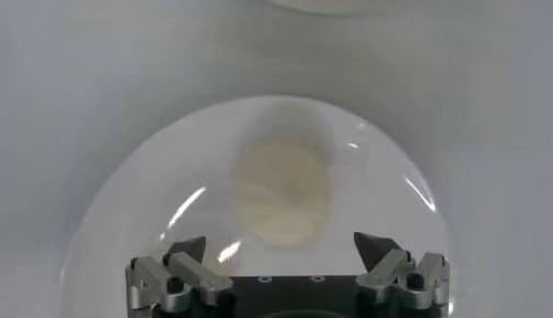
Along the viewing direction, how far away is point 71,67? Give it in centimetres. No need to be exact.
26 cm.
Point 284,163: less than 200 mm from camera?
No.
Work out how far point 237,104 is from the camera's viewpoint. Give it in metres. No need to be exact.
0.26 m.
